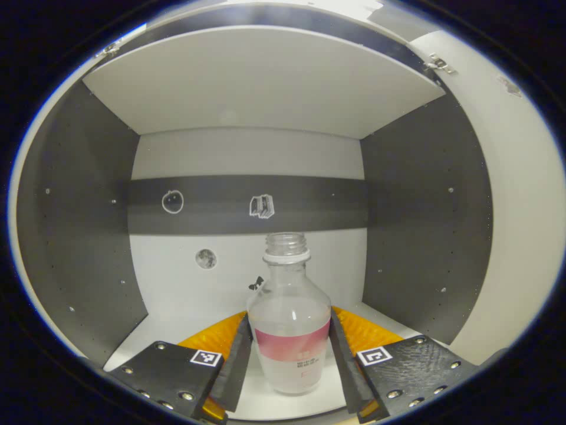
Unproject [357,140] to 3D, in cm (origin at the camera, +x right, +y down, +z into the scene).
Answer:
(17.9, -19.8, 39.8)

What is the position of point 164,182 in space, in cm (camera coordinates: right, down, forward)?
(-22.6, -6.7, 30.6)

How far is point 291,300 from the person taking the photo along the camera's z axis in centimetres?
11.2

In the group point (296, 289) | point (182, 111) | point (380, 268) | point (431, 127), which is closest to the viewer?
point (296, 289)

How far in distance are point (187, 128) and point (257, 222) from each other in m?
0.268

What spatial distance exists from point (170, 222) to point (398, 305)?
1.558 feet

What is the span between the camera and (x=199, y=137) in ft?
1.063

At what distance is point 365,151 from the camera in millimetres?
397

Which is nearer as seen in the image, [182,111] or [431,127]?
[431,127]

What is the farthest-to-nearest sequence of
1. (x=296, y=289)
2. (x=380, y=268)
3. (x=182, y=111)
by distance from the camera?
(x=380, y=268), (x=182, y=111), (x=296, y=289)

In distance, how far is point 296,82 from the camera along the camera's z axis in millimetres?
215

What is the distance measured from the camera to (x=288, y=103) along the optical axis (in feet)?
0.892

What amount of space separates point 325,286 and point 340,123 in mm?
388

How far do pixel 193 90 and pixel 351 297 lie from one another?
55.8cm

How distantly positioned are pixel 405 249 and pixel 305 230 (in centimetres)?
19.7

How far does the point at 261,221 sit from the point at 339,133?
0.283 meters

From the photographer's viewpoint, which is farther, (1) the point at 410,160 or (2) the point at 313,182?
(2) the point at 313,182

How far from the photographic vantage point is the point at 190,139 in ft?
1.051

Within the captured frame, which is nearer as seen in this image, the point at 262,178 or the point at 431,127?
the point at 431,127

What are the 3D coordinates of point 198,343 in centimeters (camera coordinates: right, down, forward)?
(-5.4, 9.3, 8.3)

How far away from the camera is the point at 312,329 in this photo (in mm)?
105

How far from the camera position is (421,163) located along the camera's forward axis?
24.3cm

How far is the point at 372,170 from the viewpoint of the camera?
1.230 ft
